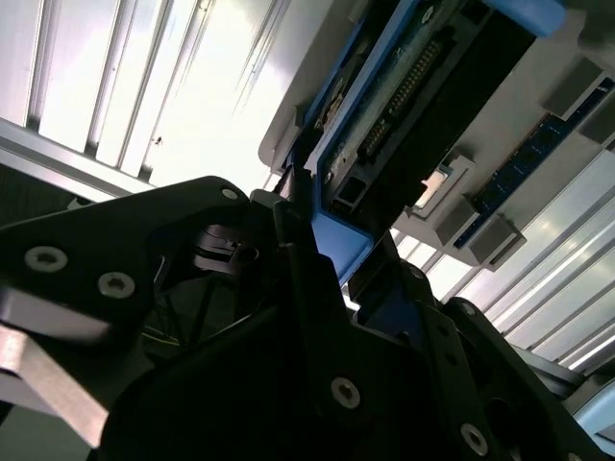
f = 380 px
Operator: Distance from camera to the disk at (413, 106): does it exceed 7 centimeters? Write 1 for yes and 0 for no.
Robot: 1
Operator: Find the depth of the point at (420, 86). Measure in centimetres. Just the number.
Robot: 10.9
Operator: closest to cam between the point at (253, 33) and the point at (321, 344)?
Robot: point at (321, 344)
Operator: Give the 3D distance separating the point at (61, 404) and the disk at (413, 106). Measure in centimetres. Just the number.
Robot: 10.8
Operator: Give me the depth of the point at (573, 444). Measure in centimetres. Just the number.
Robot: 8.3
Operator: what is distance of the point at (138, 446) to the camera
Measure in centimetres. Just the number.
Robot: 5.2
